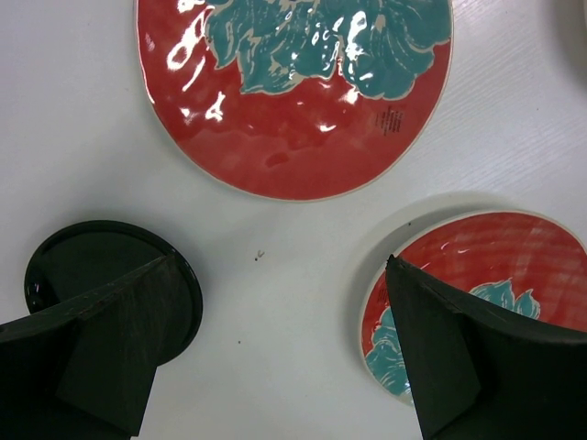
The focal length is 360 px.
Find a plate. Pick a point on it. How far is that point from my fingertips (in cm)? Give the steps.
Where the fingertips would meet: at (280, 265), depth ≈ 14.9 cm
Plate: at (294, 100), depth ≈ 26.7 cm
Forward = object depth − fingertip depth = 26.7 − 14.9 = 11.8 cm
Right of the fingertips ≈ 0.5 cm
Down from the fingertips ≈ -10.8 cm
Distance = √(forward² + right² + down²) = √(11.8² + 0.5² + (-10.8)²) = 16.0 cm
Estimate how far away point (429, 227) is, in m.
0.29
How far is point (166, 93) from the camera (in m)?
0.25
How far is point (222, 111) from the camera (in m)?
0.26
